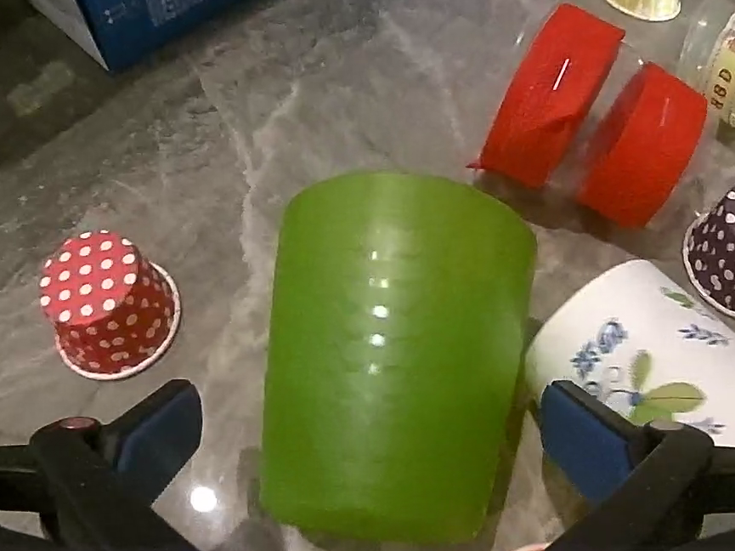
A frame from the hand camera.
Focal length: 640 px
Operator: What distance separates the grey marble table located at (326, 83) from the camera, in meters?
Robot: 0.287 meters
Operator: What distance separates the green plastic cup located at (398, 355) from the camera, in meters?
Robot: 0.141 meters
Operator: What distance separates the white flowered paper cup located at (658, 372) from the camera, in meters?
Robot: 0.137 meters
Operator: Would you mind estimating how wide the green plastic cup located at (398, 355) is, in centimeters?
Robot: 6.5 centimeters
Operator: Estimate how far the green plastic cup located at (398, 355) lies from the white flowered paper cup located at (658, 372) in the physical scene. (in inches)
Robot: 2.4 inches
